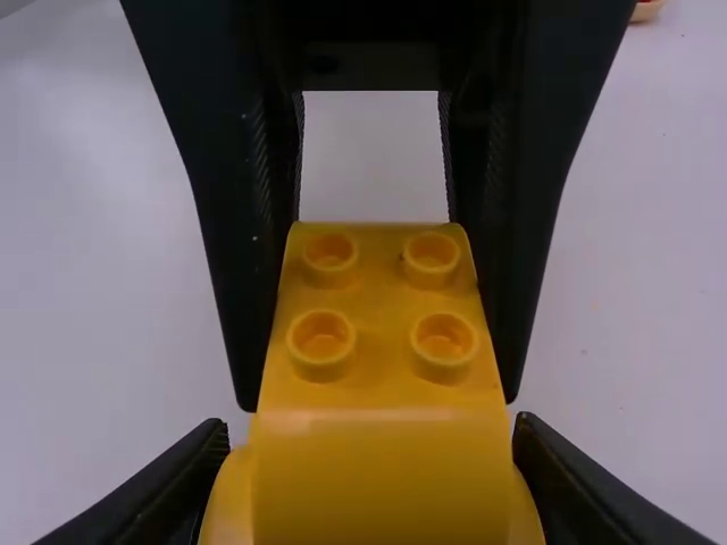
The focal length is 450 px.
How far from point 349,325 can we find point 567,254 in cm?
12.6

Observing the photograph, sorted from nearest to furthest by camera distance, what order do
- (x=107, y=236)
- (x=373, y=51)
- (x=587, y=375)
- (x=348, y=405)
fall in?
(x=348, y=405) < (x=373, y=51) < (x=587, y=375) < (x=107, y=236)

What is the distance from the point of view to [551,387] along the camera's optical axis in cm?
12.5

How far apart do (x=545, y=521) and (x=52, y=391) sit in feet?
0.407

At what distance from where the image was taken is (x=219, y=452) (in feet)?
0.291

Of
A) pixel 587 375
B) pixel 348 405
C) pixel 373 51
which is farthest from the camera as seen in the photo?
pixel 587 375

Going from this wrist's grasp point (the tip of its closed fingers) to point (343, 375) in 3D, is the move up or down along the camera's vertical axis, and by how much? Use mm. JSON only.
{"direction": "up", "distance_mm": 21}

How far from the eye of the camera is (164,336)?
0.133m

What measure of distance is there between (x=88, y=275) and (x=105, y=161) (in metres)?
0.070

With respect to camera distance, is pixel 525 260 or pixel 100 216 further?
pixel 100 216

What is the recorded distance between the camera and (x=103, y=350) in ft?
0.422

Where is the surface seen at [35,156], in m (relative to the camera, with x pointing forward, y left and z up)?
(0.194, 0.145, 0.053)

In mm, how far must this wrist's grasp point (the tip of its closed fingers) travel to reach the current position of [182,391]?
57

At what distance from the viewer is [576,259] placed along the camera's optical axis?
16.1 centimetres

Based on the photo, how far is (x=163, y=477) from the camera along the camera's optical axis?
67mm

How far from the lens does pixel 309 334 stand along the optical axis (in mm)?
65

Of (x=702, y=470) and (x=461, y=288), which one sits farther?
(x=702, y=470)

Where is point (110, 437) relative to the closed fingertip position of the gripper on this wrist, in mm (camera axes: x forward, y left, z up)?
(17, 65, -6)

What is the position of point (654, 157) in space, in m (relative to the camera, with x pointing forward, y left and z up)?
(0.210, -0.138, 0.057)

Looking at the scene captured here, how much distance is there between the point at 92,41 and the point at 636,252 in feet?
1.083

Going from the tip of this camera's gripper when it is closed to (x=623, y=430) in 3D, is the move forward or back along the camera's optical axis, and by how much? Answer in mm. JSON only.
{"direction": "forward", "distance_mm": 22}

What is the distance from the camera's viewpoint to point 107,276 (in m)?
0.148

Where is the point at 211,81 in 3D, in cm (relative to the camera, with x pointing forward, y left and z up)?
(5.7, 2.0, 2.5)

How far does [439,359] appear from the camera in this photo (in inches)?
2.39

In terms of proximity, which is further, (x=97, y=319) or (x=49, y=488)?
(x=97, y=319)

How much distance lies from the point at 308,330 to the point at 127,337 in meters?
0.092

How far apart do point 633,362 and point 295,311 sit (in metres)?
0.112
